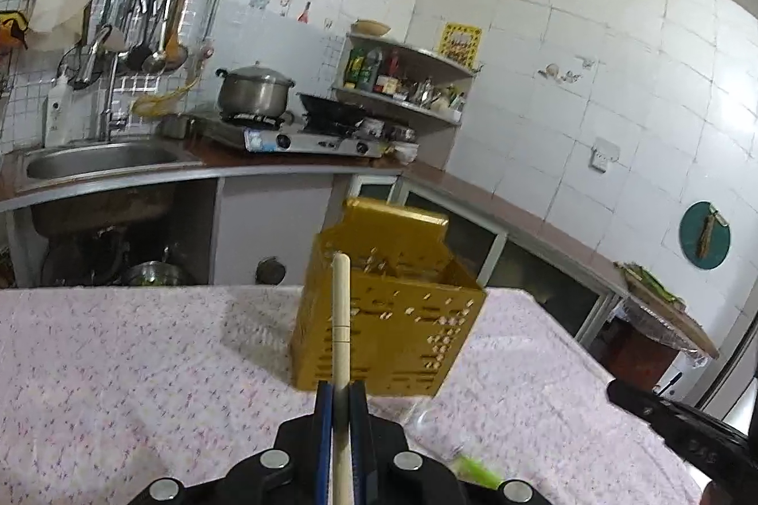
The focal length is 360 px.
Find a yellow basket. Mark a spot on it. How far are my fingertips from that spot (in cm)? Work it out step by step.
Where the fingertips would meet: pixel (338, 397), depth: about 13.1 cm
Yellow basket: pixel (398, 336), depth: about 30.8 cm
Forward = object depth - fingertip depth = 30.8 - 13.1 = 17.7 cm
Right of the fingertips: about 5.2 cm
Down from the fingertips: about -0.7 cm
Straight-line distance = sqrt(forward^2 + right^2 + down^2) = sqrt(17.7^2 + 5.2^2 + (-0.7)^2) = 18.5 cm
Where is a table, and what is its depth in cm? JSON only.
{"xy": [53, 399], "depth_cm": 22.4}
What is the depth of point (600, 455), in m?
0.324
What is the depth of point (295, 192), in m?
1.216
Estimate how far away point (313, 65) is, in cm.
150.9
